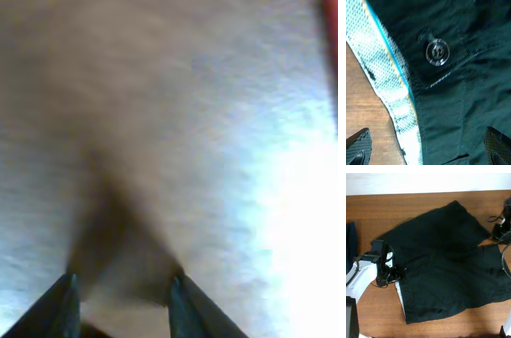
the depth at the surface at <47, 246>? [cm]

Roughly 8.7 centimetres.

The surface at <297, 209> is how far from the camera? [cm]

Roughly 9.1 centimetres.

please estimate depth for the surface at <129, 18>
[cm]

Roughly 6.8 centimetres.

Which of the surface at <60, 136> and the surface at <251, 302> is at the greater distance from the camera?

The surface at <251, 302>.

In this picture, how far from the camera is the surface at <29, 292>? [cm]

Roughly 9.2 centimetres.

